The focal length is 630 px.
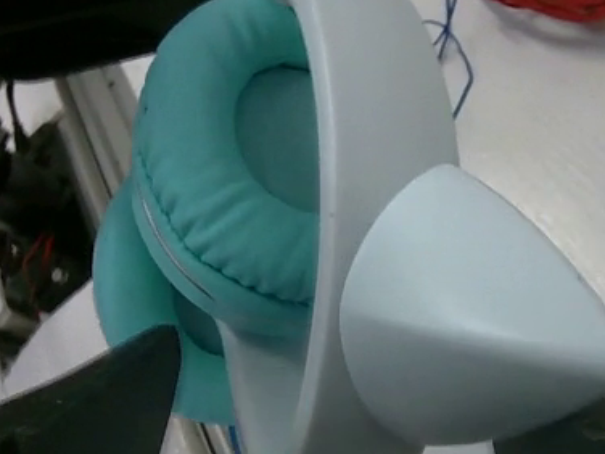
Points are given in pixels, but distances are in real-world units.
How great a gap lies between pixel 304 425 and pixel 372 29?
0.075m

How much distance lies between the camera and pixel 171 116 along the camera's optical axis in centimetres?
13.9

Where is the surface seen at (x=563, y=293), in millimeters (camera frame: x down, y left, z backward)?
(9, -37, -87)

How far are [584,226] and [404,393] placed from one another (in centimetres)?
27.2

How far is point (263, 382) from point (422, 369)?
0.057 metres

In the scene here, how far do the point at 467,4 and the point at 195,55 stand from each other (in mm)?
336

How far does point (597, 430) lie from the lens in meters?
0.081

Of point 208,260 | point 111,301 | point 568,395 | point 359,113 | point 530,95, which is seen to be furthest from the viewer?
point 530,95

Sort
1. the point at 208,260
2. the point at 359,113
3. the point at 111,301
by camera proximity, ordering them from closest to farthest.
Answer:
the point at 359,113 → the point at 208,260 → the point at 111,301

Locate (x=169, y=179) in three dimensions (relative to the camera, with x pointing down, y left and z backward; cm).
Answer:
(-1.0, 2.7, -13.4)

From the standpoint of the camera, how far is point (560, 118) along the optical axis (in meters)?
0.362

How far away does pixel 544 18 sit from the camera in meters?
0.393

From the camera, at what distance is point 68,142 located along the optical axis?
607 millimetres

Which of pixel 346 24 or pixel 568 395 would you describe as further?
pixel 346 24

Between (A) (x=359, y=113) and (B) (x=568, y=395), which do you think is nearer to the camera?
(B) (x=568, y=395)

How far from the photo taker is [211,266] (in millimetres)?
131

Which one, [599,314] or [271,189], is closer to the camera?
[599,314]

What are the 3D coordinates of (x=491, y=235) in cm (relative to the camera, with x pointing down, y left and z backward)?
(0.1, -2.9, -9.6)

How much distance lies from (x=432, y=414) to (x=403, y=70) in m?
0.065

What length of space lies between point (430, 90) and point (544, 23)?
12.35 inches

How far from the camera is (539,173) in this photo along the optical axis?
35.5cm

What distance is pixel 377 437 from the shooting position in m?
0.109

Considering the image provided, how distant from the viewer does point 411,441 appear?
109 mm
